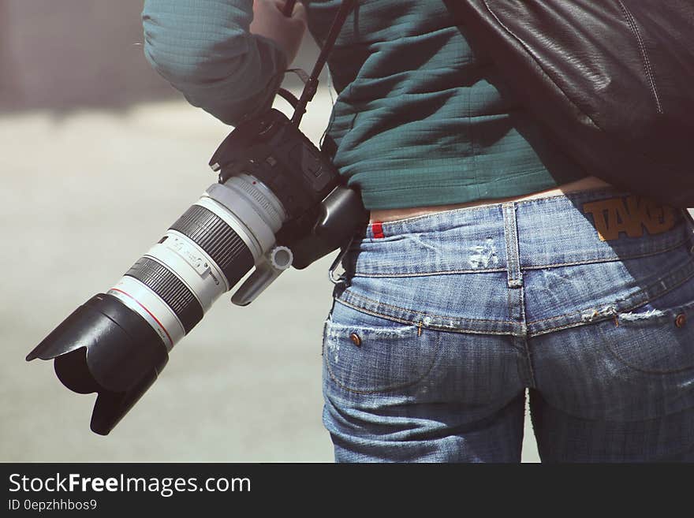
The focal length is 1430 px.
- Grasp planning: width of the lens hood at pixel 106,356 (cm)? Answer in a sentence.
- In reality, the lens hood at pixel 106,356 is 10.6 centimeters wide.
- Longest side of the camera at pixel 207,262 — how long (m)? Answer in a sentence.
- The actual length of the camera at pixel 207,262 is close to 0.344 meters.
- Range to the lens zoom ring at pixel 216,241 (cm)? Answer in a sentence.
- Measured from the camera, the lens zoom ring at pixel 216,241 is 141.2 centimeters away.
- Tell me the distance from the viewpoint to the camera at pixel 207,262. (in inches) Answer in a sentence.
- The camera at pixel 207,262 has a depth from the camera of 55.5 inches.
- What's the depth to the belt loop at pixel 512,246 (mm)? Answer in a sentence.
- The depth of the belt loop at pixel 512,246 is 1286 millimeters.
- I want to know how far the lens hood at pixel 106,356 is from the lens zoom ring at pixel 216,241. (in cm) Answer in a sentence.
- The 3D distance between the lens hood at pixel 106,356 and the lens zoom ring at pixel 216,241 comes to 15.6 centimeters.
